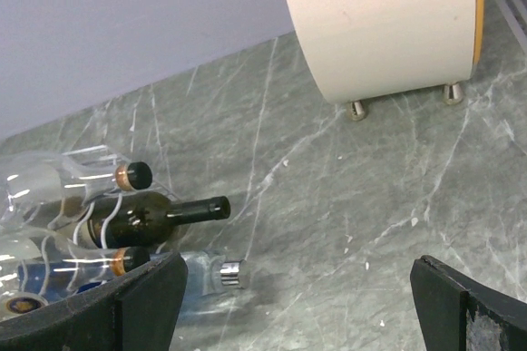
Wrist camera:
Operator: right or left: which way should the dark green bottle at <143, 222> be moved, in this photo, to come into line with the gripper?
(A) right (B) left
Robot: A
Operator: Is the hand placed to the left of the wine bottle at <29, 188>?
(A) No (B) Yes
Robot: A
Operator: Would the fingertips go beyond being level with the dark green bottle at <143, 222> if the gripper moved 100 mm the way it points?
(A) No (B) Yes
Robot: A
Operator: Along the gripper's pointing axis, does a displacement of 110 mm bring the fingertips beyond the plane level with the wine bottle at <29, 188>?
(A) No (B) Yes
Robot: A
